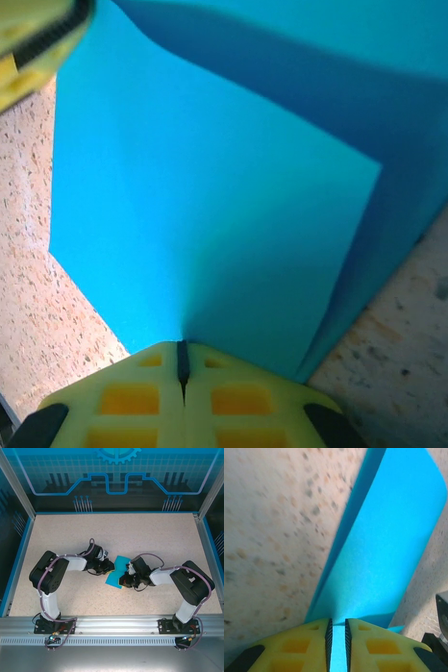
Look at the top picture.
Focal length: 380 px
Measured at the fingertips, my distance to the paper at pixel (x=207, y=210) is 4.2cm.
